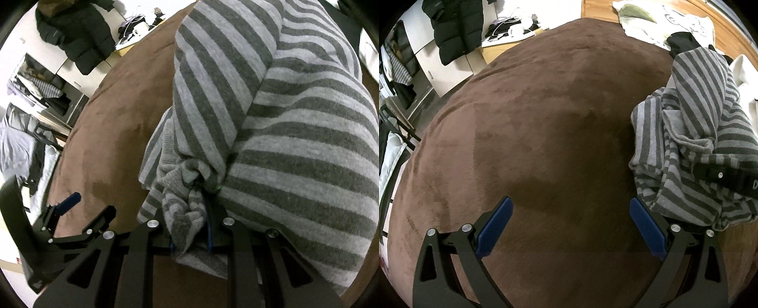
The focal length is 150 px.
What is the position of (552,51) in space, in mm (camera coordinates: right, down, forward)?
(-45, -275, 304)

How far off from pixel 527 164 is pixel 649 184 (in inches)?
5.60

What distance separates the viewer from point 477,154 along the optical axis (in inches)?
6.58

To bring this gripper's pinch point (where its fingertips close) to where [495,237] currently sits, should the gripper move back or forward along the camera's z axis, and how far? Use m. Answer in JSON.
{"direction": "back", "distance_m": 0.055}

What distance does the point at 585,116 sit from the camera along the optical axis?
20.1cm

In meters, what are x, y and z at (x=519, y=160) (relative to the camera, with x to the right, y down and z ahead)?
(-0.059, 0.004, 0.166)

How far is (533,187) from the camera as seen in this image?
0.502 feet

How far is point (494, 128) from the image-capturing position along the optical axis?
187 millimetres

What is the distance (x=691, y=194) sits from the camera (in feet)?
0.438

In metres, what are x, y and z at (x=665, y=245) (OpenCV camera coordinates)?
(0.051, 0.047, 0.055)

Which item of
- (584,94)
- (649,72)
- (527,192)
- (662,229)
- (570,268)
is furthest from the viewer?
(649,72)

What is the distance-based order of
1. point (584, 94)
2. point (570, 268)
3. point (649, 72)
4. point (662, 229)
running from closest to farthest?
point (662, 229)
point (570, 268)
point (584, 94)
point (649, 72)

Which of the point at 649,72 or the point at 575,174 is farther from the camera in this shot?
the point at 649,72

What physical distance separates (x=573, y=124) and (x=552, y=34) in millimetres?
441

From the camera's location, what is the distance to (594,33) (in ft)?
1.337

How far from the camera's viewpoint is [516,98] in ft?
0.708

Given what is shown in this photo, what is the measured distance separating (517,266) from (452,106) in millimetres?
300

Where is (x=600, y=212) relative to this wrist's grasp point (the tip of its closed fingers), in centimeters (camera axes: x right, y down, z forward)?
(3.2, 2.2, 1.3)

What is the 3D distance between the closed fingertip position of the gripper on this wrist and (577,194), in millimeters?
23

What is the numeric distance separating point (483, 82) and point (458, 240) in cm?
30.5

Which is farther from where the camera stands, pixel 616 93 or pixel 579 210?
pixel 616 93

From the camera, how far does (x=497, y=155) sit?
0.168 m

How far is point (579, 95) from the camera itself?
0.222 meters

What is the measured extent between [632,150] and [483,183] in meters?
0.193

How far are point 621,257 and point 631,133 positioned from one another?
0.525 feet

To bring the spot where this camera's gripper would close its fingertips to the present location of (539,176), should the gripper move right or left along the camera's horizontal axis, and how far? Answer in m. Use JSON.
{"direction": "left", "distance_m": 0.033}
